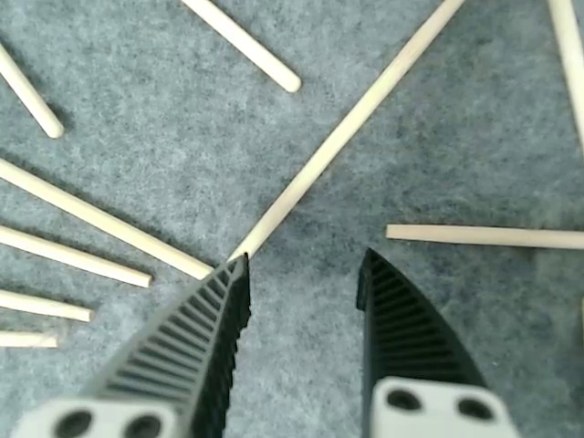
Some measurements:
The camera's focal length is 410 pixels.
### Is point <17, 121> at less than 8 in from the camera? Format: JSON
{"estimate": true}

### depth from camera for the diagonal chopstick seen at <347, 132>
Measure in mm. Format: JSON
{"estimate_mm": 132}

